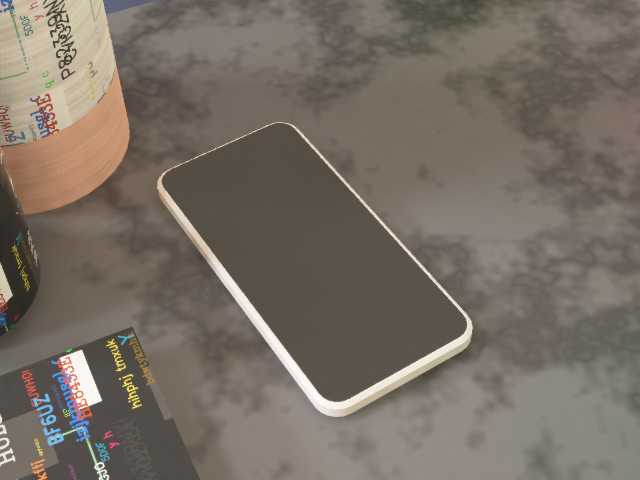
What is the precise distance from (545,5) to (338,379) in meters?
0.25

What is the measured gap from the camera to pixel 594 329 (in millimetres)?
421

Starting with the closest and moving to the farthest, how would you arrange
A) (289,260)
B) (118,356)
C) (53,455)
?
(53,455) → (118,356) → (289,260)

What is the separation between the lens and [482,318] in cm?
42.6

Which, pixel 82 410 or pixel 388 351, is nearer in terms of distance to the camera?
pixel 82 410

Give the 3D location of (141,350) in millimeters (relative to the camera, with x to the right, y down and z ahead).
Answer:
(-64, 40, 397)

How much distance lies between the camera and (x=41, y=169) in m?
0.45

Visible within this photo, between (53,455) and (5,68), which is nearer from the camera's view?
(53,455)

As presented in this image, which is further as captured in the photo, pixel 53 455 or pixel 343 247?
pixel 343 247

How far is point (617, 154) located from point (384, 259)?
122mm

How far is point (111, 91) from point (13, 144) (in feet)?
0.16

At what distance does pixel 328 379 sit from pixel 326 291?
0.04 meters

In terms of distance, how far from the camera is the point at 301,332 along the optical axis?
414 mm

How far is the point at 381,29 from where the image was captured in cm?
54.2

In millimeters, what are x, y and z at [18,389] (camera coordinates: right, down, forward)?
(-105, 52, 387)

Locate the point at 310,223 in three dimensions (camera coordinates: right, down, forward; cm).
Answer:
(-0.4, -0.7, 44.9)

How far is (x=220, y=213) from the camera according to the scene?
45.4 cm

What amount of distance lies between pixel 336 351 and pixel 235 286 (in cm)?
5.0

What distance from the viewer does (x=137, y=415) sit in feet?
1.25

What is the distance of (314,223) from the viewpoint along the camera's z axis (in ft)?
1.47

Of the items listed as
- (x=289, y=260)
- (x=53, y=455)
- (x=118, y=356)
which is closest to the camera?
(x=53, y=455)

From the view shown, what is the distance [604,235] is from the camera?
45.2cm

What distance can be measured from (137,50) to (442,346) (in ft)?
0.74
